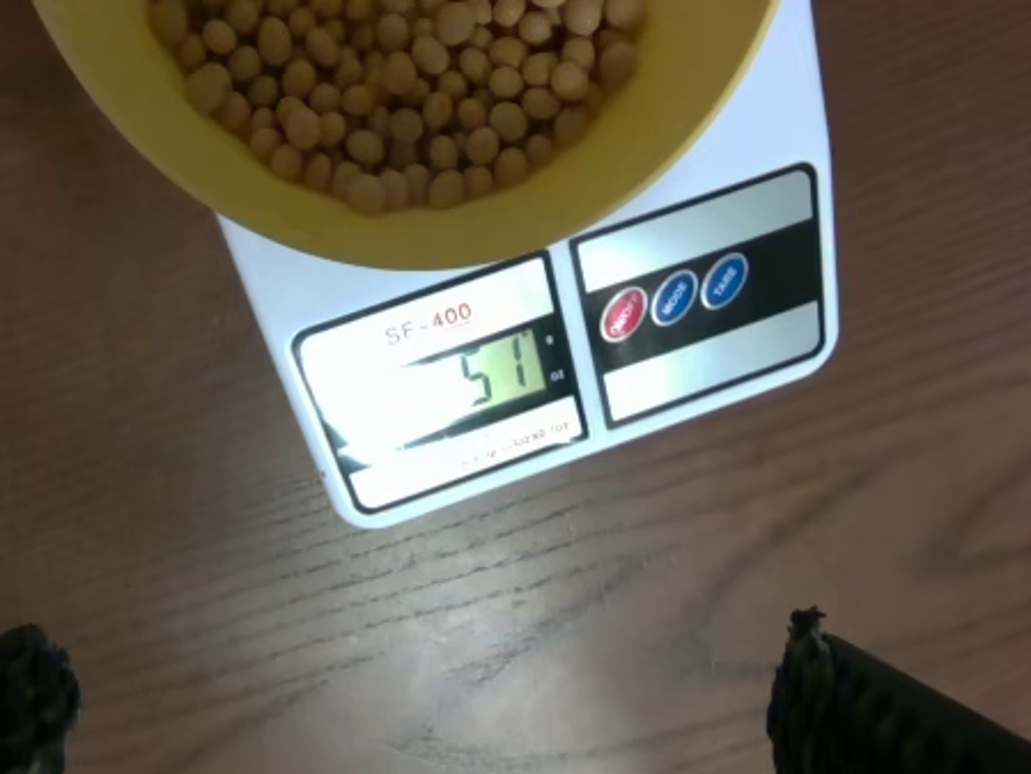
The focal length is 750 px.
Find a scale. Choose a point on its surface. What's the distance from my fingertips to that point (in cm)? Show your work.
Where the fingertips would meet: pixel (420, 678), depth ≈ 9.5 cm
Scale: pixel (471, 375), depth ≈ 19.5 cm
Forward = object depth - fingertip depth = 19.5 - 9.5 = 10.0 cm
Right of the fingertips ≈ 1.2 cm
Down from the fingertips ≈ -4.4 cm
Total distance = sqrt(forward^2 + right^2 + down^2) = sqrt(10.0^2 + 1.2^2 + (-4.4)^2) = 11.0 cm
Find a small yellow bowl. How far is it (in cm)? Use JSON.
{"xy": [701, 35], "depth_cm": 12.9}
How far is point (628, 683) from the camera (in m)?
0.253
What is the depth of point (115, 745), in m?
0.231
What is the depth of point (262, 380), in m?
0.207
